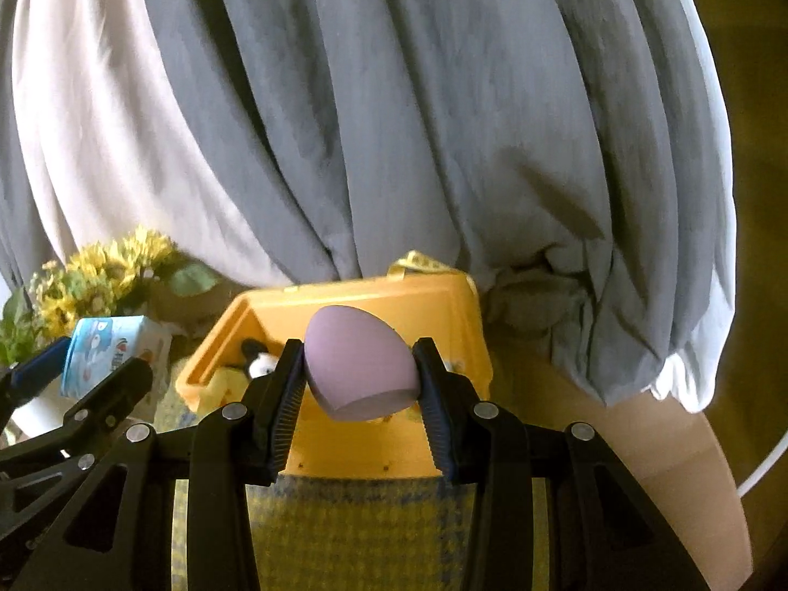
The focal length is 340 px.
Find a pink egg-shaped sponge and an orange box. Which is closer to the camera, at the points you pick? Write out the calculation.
Pink egg-shaped sponge: at (360, 366), depth ≈ 9.9 cm
Orange box: at (439, 307), depth ≈ 39.5 cm
Compare the depths: 9.9 < 39.5
Closer: pink egg-shaped sponge
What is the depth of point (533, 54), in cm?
23.5
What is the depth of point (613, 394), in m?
0.288
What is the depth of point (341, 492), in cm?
28.8
